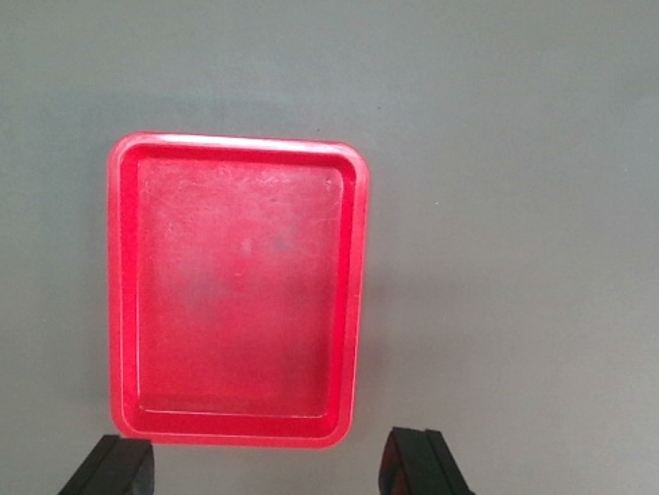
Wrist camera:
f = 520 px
please estimate depth for the surface at <563, 359>
(in centimetres) Roughly is fine. Reply in plain English.
Answer: That's 61 centimetres.
distance camera the surface at <439, 463>
(in centimetres) Roughly is fine. Reply in plain English.
Answer: About 13 centimetres.
What is the depth value of the surface at <174, 215> (centimetres)? Roughly is fine. Reply in plain English.
Answer: It's about 56 centimetres away.
Could you tell me how far apart the surface at <318, 245> and the surface at <563, 359> really are (centimetres)? Roughly is fine. Reply in plain English.
Answer: My estimate is 32 centimetres.
Could you estimate how far the surface at <466, 326> is from the camera (centimetres)? Roughly is fine. Reply in plain English.
Answer: It's 60 centimetres away.
Estimate the camera's range to the surface at <70, 380>. (in centimetres) Roughly is fine. Reply in plain English.
Answer: It's 57 centimetres away.
Depth of the surface at <318, 245> from the viewer (centimetres)? Roughly is fine. Reply in plain English.
Answer: Estimated at 57 centimetres.
The surface at <122, 229> — depth (centimetres)? Roughly is fine. Reply in plain English.
Answer: Close to 53 centimetres.
